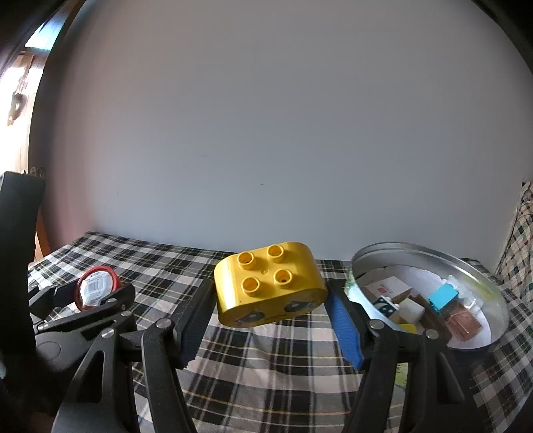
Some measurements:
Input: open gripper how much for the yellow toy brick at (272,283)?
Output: 48 millimeters.
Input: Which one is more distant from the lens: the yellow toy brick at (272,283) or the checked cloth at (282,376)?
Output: The checked cloth.
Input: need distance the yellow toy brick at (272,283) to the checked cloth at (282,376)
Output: 134 millimeters.
